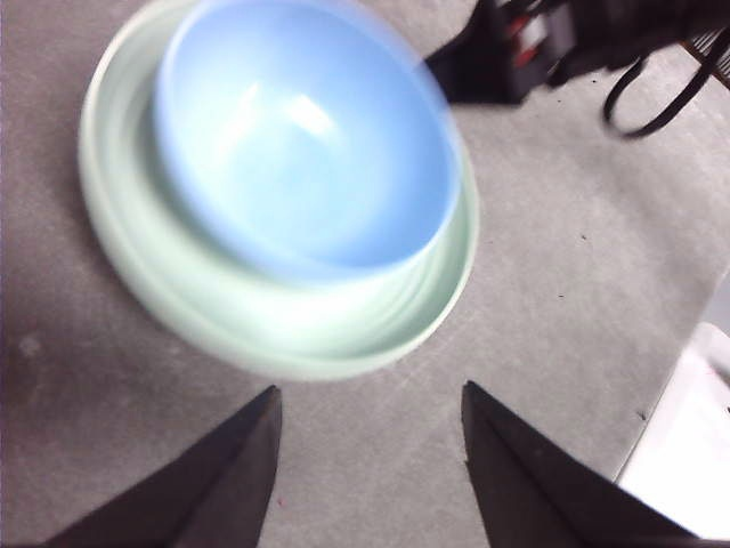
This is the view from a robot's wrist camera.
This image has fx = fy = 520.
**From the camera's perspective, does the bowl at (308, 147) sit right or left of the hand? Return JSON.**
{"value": "left"}

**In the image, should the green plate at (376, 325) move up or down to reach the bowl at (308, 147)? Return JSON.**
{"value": "up"}

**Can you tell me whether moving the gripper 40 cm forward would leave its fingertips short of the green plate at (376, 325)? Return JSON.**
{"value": false}

